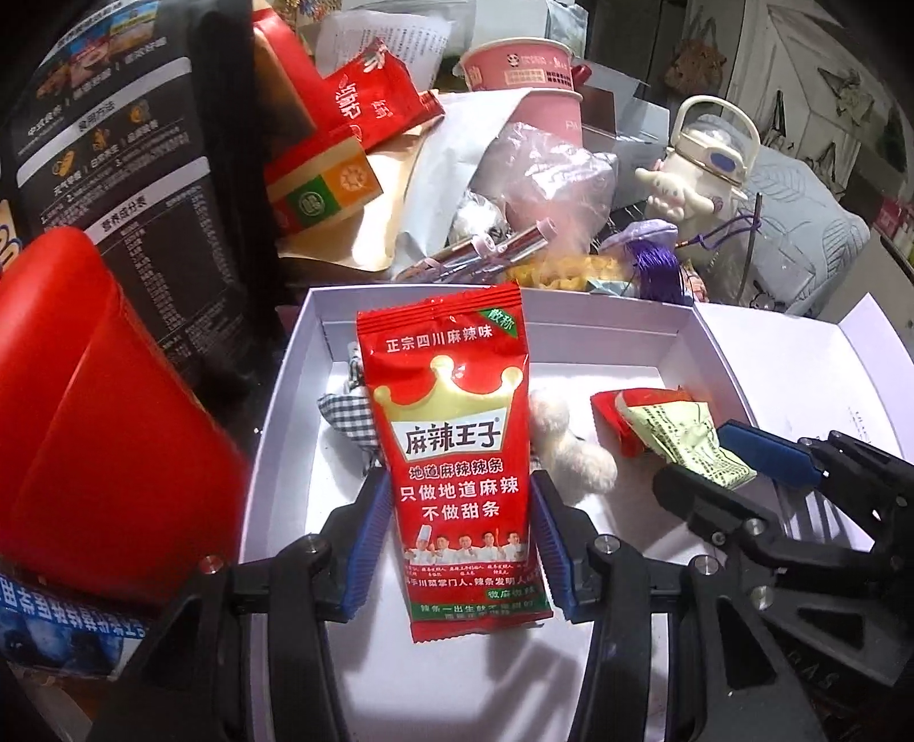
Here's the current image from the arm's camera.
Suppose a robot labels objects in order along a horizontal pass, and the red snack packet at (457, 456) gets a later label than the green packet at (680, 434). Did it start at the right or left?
right
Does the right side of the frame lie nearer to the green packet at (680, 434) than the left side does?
yes
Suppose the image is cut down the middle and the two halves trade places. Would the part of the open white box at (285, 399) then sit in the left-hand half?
no
